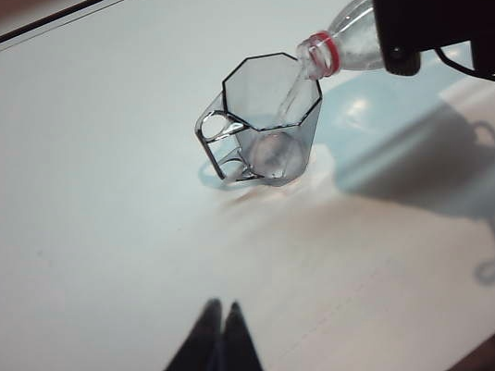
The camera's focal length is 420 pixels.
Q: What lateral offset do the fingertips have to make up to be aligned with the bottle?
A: right by 64 millimetres
